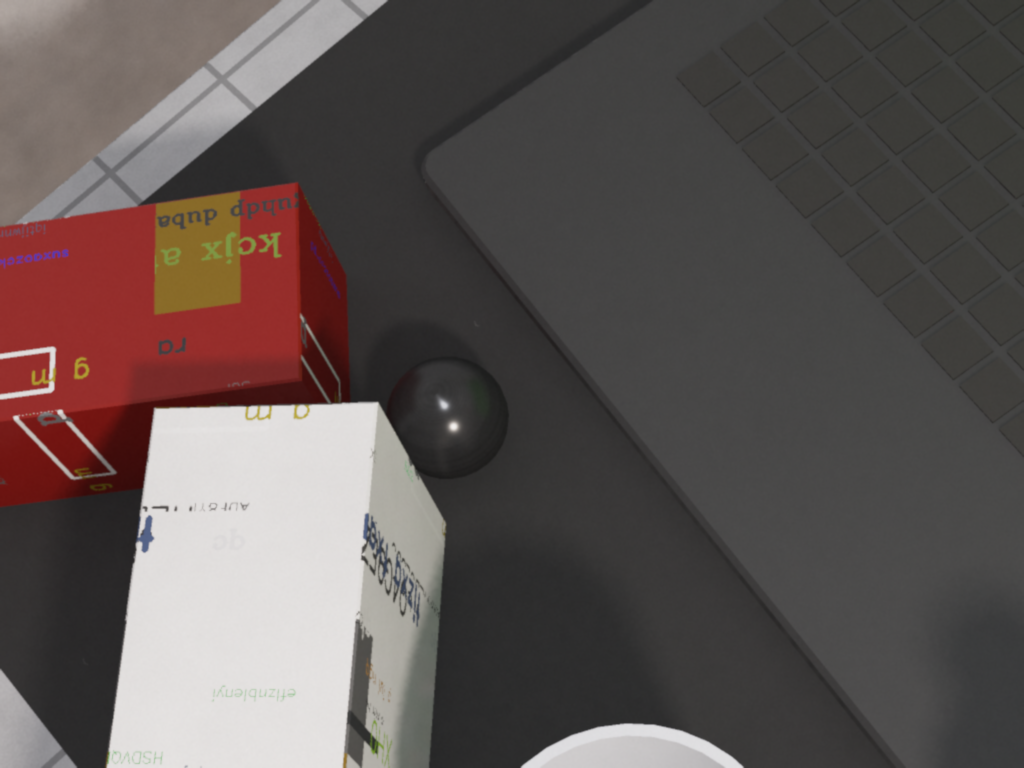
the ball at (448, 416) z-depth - 64.2 centimetres
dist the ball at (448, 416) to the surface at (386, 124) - 14.4 centimetres
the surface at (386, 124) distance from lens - 73.9 centimetres
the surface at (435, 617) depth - 64.8 centimetres
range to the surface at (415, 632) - 62.0 centimetres
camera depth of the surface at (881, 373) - 65.1 centimetres
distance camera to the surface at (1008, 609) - 61.2 centimetres
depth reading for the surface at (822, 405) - 65.0 centimetres
